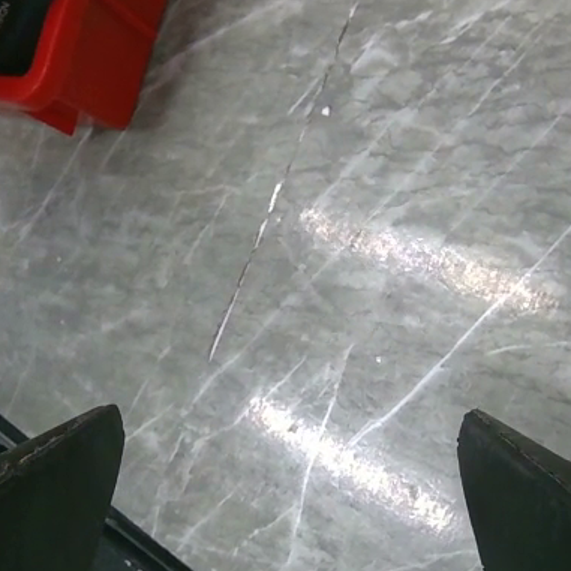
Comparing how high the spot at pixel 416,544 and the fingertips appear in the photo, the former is lower.
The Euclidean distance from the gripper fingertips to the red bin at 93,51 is 11.4 inches.
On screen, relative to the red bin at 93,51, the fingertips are lower.
